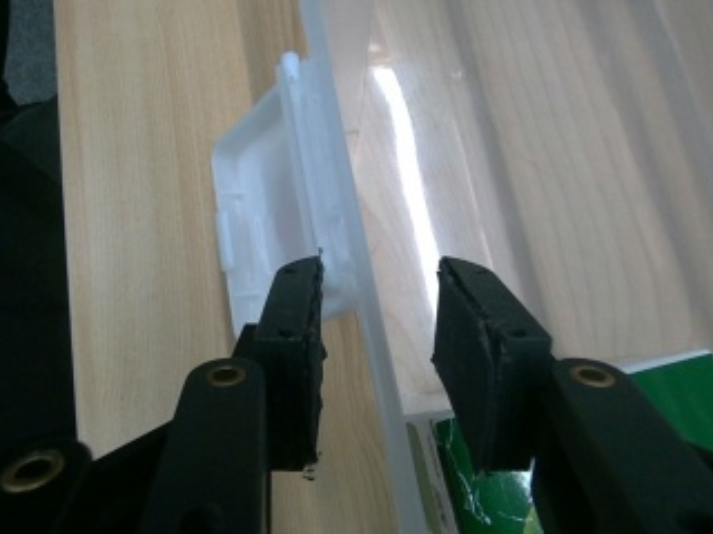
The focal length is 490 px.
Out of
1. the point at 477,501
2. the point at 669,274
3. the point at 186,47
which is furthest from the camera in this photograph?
the point at 186,47

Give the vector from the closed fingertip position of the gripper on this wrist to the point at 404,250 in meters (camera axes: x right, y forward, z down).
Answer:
(0.016, 0.099, -0.014)

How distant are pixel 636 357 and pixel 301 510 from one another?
14.9 cm

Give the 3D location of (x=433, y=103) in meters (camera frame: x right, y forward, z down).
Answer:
(0.036, 0.230, -0.077)

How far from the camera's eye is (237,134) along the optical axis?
158mm

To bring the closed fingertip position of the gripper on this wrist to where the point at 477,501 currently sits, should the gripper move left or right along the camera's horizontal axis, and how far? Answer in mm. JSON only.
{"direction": "right", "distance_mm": 21}

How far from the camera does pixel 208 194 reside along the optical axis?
215 millimetres

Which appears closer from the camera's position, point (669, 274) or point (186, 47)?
point (669, 274)

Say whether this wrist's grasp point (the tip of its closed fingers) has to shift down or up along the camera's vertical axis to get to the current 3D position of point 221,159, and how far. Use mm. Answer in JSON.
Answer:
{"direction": "up", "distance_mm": 43}

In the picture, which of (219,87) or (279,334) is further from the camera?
(219,87)

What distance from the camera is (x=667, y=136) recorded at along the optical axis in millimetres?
230

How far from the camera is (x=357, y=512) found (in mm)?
185

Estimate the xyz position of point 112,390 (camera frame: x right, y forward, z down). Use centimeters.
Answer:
(-9.9, 19.3, 5.0)

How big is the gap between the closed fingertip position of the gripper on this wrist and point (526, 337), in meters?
0.045

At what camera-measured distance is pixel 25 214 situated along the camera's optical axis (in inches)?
9.23

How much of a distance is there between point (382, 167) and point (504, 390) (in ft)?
0.526

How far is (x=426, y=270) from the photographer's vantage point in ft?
0.686

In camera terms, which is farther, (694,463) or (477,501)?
(477,501)

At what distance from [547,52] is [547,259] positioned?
10.6 centimetres

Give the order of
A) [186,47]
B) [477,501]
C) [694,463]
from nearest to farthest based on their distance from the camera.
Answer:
[694,463]
[477,501]
[186,47]

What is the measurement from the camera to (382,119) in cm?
22.7

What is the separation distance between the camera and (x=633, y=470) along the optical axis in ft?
0.175

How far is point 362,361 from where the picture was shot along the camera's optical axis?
199 mm

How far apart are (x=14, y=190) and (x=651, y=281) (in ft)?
1.016

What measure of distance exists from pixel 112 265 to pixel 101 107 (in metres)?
0.079

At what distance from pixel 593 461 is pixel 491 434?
0.020 m

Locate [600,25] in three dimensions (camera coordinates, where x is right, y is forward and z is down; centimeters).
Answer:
(12.2, 24.4, -12.1)
